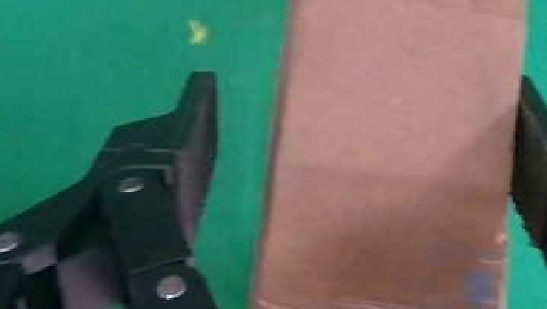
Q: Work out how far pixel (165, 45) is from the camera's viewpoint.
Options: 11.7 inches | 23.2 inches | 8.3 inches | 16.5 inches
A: 16.5 inches
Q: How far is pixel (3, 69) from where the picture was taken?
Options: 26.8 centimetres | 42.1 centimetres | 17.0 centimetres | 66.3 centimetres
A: 42.1 centimetres
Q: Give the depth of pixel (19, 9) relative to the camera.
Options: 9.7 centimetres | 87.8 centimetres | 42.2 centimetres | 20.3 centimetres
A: 42.2 centimetres
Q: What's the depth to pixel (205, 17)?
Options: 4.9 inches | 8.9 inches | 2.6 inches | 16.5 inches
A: 16.5 inches
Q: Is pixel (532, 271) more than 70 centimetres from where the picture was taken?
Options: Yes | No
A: No
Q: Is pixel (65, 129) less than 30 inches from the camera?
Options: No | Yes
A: Yes
